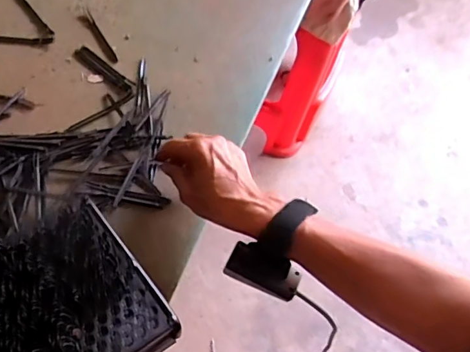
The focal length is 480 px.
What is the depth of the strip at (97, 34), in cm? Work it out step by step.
Edge pixels: (82, 13), (117, 62)
Actual size ≈ 7.8 cm
Apparent size = √((117 - 82)² + (62 - 13)²) = 60 px
Distance = focal length × actual size / apparent size = 480 × 7.8 / 60 = 62.4 cm
